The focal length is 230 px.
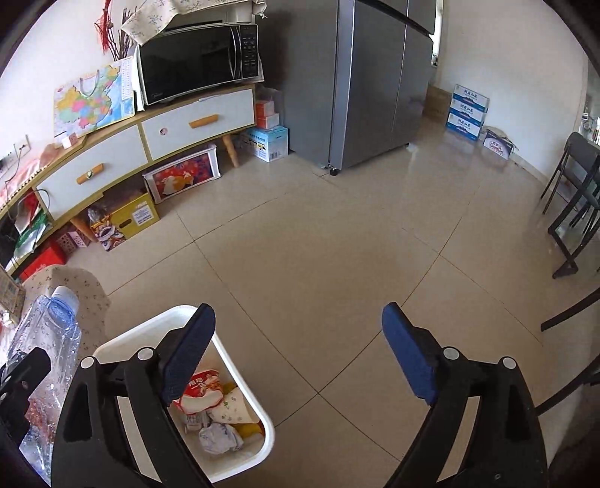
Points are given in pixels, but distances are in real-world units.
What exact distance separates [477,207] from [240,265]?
112.7 centimetres

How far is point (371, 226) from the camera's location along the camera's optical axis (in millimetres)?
783

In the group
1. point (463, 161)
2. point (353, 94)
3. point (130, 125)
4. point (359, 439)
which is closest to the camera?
point (359, 439)

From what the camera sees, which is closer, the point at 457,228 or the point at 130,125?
the point at 130,125

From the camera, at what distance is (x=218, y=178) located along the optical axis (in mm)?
986

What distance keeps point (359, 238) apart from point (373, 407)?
0.512 metres

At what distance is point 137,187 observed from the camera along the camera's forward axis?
0.832m

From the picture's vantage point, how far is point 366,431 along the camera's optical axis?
36.1 centimetres

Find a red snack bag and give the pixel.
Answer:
[199, 386]

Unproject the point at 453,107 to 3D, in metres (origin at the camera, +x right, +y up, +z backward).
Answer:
(1.659, 1.489, -1.765)

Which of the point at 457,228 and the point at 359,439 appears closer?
the point at 359,439

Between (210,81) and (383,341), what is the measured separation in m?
0.995

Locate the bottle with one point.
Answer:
[48,330]

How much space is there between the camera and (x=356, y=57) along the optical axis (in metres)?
0.604

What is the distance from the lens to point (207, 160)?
912 mm

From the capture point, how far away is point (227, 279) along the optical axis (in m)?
0.631

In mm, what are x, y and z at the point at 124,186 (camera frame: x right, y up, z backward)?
(-805, 268, -810)

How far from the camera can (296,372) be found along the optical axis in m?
0.462

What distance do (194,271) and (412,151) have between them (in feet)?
4.546
